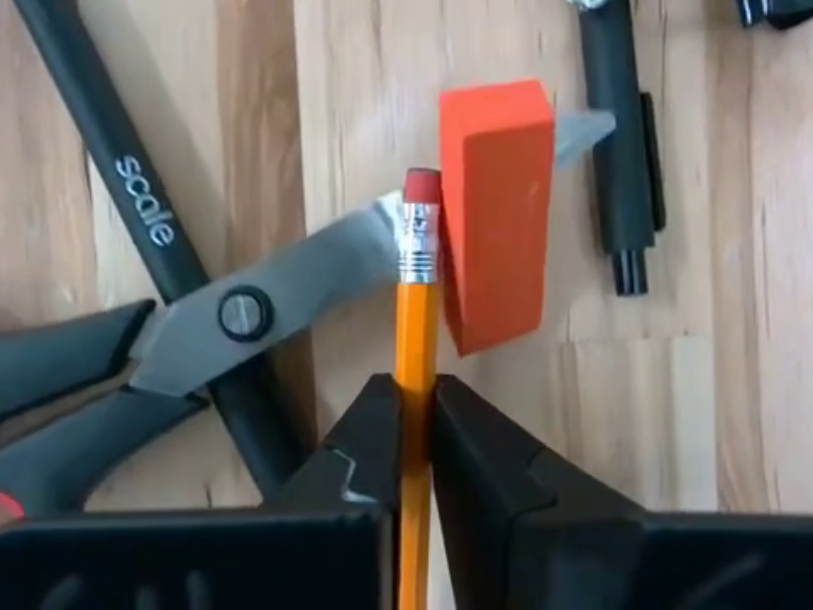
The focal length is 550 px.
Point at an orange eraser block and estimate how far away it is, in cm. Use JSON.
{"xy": [498, 119], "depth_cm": 8.7}
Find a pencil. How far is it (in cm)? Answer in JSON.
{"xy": [419, 243], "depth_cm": 9.5}
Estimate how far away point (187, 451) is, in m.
0.117
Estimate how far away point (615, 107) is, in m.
0.111
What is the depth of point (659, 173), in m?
0.114
